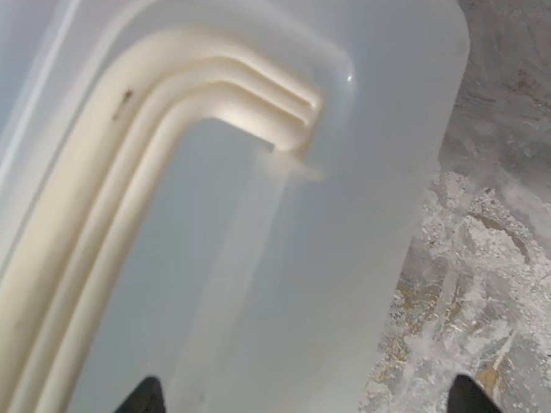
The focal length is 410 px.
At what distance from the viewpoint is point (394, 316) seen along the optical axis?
24.5 cm

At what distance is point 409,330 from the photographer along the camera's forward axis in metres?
0.240

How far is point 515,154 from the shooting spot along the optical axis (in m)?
0.230

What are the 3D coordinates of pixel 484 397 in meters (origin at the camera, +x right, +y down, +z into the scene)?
(0.044, 0.037, 0.087)

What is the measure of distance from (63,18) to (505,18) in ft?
0.853

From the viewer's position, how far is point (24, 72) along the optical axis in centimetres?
7.5

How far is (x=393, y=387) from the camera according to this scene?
0.240 metres

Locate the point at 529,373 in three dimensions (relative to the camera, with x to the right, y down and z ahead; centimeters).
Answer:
(13.5, 8.2, 21.5)

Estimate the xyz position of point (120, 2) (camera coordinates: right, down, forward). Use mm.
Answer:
(-28, -35, 77)

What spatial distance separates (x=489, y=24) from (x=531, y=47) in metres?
0.029

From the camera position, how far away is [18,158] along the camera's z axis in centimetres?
8.0

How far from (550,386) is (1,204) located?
248mm

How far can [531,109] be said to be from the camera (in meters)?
0.230

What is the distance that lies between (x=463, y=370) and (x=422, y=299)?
4.0cm

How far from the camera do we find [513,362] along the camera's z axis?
0.716ft

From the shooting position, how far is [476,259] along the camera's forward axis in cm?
23.1
